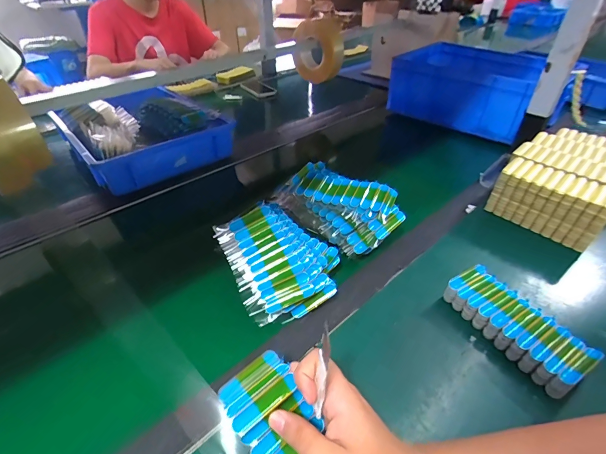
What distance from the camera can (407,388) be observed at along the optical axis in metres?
0.355

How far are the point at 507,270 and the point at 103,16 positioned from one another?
159.8 centimetres

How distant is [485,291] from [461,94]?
62.9cm

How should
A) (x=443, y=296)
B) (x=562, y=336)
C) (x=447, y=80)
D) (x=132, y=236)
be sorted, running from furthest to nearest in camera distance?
1. (x=447, y=80)
2. (x=132, y=236)
3. (x=443, y=296)
4. (x=562, y=336)

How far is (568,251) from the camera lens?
0.532 m

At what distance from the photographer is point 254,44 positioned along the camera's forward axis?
1419mm

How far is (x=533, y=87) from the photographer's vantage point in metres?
0.754

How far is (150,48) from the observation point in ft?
4.656

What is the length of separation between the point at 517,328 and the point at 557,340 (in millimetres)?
40

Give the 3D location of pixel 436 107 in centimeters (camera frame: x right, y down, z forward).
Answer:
(36.5, -32.9, 91.1)

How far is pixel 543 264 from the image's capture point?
0.510 meters

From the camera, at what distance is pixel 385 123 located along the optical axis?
3.389 ft

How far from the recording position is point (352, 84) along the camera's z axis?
4.308ft

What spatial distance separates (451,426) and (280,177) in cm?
131.9

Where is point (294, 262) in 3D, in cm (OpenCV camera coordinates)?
(-1.1, 4.5, 41.7)

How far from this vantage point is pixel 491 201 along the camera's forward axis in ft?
1.939

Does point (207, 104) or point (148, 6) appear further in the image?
point (148, 6)

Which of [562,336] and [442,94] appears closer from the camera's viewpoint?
[562,336]

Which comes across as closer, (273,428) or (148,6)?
(273,428)

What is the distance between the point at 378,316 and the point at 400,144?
76.5 cm

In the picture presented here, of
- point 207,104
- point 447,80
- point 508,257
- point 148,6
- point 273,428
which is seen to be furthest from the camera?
point 148,6

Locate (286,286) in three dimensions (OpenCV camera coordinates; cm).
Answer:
(-2.0, 7.2, 40.2)

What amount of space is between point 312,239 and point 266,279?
93mm
